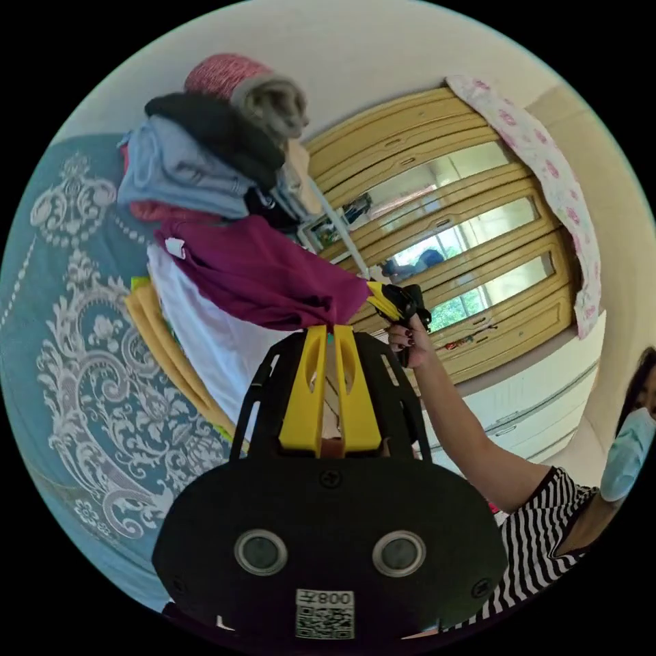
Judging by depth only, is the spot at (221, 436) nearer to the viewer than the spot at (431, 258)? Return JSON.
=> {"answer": true}
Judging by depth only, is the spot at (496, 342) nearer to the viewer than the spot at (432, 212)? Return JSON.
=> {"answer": false}
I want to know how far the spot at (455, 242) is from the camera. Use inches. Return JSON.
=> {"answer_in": 42.3}
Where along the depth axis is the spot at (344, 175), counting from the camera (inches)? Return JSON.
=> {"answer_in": 38.3}
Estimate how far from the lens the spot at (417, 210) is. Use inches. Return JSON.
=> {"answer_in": 40.6}
